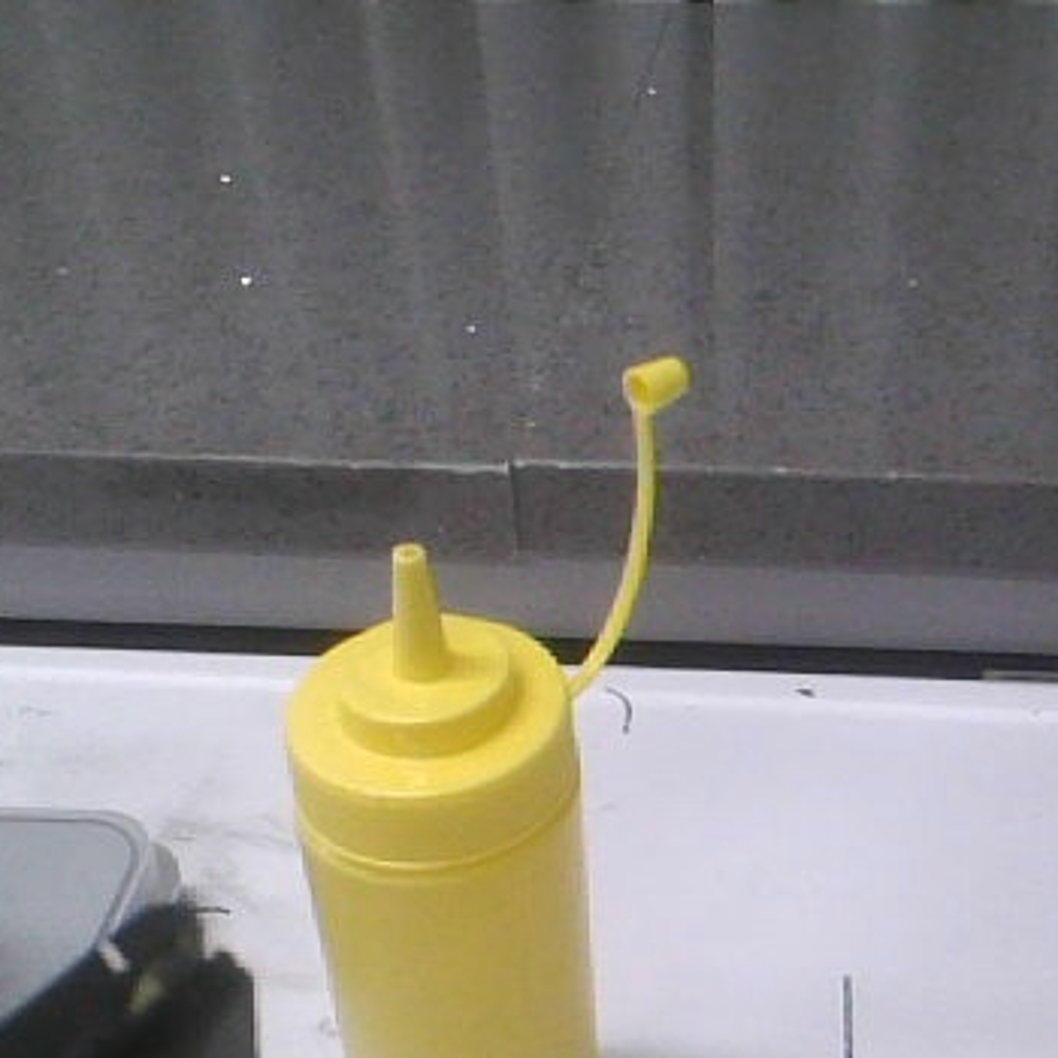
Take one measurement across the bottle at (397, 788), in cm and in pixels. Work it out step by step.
Actual size: about 6.0 cm
Opposite edges: (293, 777), (578, 809)
Size in pixels = sqrt((578 - 293)^2 + (809 - 777)^2) = 287 px
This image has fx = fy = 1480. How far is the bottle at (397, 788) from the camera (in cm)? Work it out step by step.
Depth = focal length * actual size / size in pixels = 1480 * 6.0 / 287 = 30.9 cm
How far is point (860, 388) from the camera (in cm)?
56.9
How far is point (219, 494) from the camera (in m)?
0.545
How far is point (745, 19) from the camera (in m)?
0.991
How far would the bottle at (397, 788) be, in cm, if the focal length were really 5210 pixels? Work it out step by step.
Depth = focal length * actual size / size in pixels = 5210 * 6.0 / 287 = 108.9 cm
